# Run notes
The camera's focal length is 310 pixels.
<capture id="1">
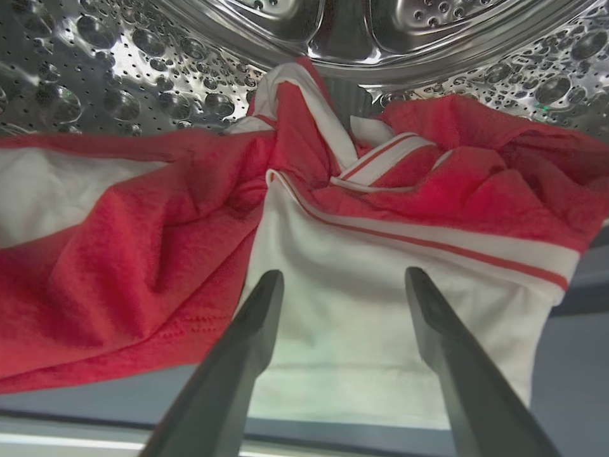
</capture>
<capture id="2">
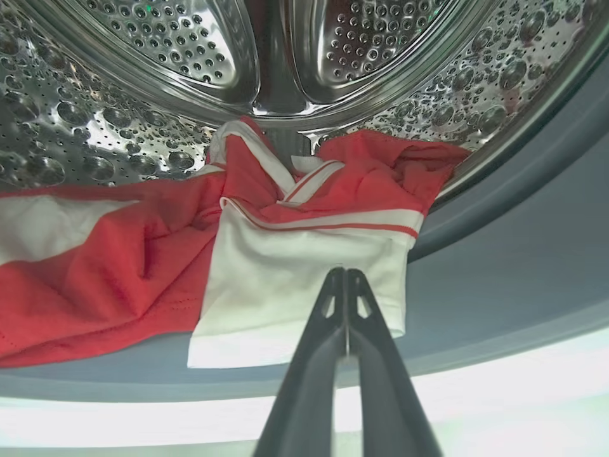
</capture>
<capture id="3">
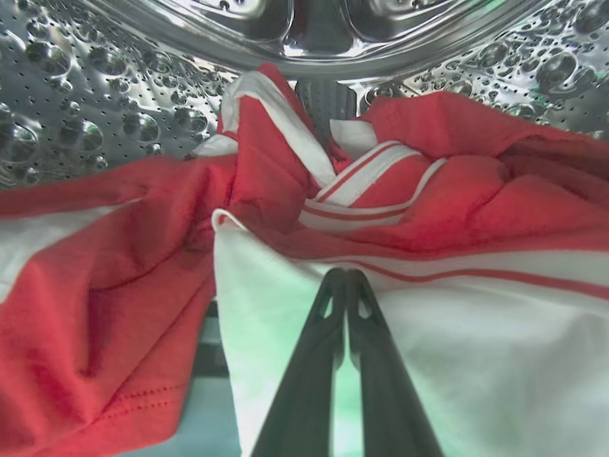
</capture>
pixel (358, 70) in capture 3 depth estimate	30.3 cm
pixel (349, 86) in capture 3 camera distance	30.7 cm
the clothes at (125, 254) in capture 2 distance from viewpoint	16.5 cm
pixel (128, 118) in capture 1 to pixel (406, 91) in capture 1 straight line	26.7 cm
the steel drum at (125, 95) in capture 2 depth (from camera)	35.1 cm
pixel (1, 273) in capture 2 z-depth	14.3 cm
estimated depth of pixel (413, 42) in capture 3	28.1 cm
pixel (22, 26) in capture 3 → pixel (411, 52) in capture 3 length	30.3 cm
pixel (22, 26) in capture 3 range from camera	23.1 cm
